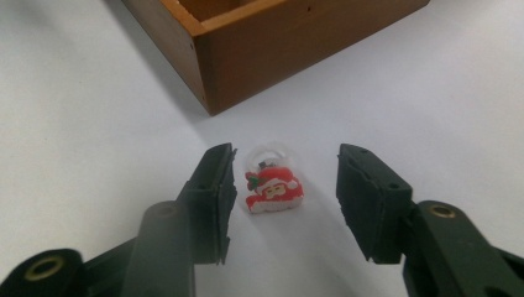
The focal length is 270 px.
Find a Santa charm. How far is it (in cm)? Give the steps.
Location: (276, 186)
Opposite edges: (247, 186), (300, 186)
Apparent size = 300 - 247 = 53 px
Actual size ≈ 2.2 cm
Depth = focal length * actual size / apparent size = 270 * 2.2 / 53 = 11.2 cm
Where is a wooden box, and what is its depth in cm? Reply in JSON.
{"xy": [235, 45], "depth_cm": 11.8}
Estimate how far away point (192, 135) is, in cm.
14.0
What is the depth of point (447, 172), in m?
0.13
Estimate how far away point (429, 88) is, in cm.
15.9
